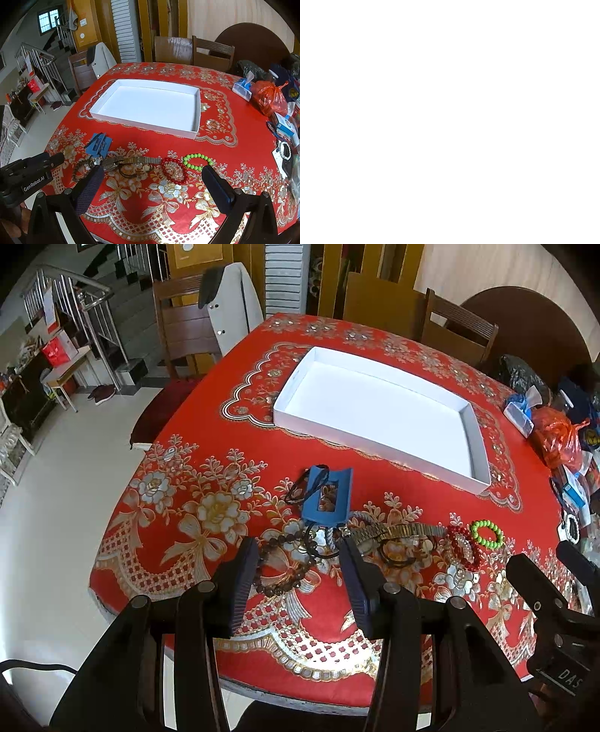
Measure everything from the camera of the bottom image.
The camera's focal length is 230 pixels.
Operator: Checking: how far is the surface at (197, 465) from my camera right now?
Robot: 283mm.
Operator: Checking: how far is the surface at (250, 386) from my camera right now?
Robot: 364mm.
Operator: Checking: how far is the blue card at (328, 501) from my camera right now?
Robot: 265mm.
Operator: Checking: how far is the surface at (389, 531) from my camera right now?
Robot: 247mm.
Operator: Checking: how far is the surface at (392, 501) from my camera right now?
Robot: 270mm.
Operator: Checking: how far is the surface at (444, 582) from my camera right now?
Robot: 222mm.
